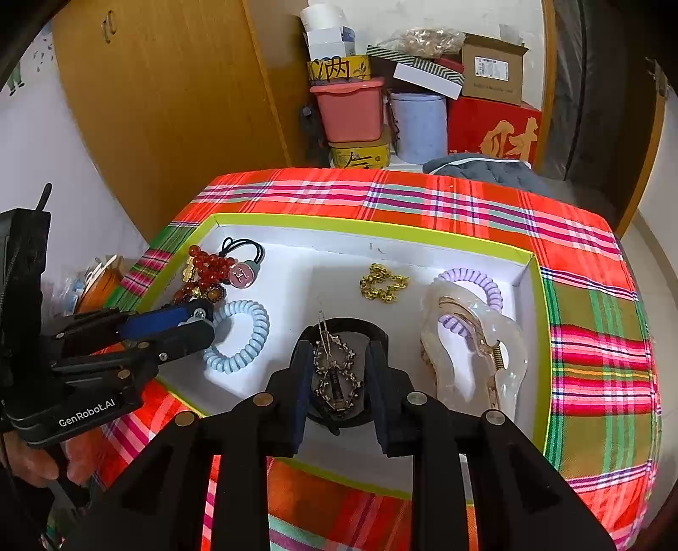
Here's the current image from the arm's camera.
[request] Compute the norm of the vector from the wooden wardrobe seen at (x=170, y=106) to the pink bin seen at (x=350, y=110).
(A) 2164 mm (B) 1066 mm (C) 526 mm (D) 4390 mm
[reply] C
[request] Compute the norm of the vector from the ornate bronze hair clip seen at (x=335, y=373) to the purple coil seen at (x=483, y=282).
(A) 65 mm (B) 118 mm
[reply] B
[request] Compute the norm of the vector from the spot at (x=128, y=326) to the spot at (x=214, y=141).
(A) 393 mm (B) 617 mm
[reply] B
